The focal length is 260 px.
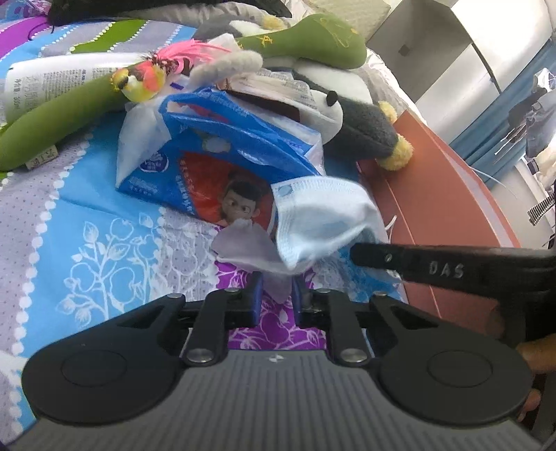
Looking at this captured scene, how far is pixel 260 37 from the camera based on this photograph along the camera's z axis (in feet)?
0.714

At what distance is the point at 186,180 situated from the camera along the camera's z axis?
0.561ft

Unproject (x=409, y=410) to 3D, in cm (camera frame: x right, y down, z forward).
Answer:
(2.7, 4.0, 3.7)

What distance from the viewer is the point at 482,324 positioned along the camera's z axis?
164 millimetres

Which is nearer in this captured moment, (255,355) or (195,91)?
(255,355)

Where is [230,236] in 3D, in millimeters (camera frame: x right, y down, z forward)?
(-32, 12, 174)

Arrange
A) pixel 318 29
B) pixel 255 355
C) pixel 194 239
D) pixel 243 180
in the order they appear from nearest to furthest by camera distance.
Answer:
pixel 255 355
pixel 194 239
pixel 243 180
pixel 318 29

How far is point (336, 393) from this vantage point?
46 mm

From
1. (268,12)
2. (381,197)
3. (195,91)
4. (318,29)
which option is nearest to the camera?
(195,91)

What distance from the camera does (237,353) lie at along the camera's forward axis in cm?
6.1

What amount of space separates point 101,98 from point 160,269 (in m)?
0.136

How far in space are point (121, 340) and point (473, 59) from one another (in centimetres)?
227.2

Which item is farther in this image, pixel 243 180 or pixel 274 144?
pixel 243 180

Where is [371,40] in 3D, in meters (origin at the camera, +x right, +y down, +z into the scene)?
(0.724, -1.364, 1.554)

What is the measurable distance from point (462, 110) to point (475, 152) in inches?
15.97

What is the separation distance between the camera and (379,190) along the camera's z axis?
338 millimetres

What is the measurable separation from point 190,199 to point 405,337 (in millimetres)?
155

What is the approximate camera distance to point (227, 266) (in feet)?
0.556

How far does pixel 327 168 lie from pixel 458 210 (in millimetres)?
165

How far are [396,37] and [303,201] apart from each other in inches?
85.74

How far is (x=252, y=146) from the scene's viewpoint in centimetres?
15.6

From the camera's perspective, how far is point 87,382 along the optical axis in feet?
0.129

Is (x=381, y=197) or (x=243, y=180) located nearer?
(x=243, y=180)
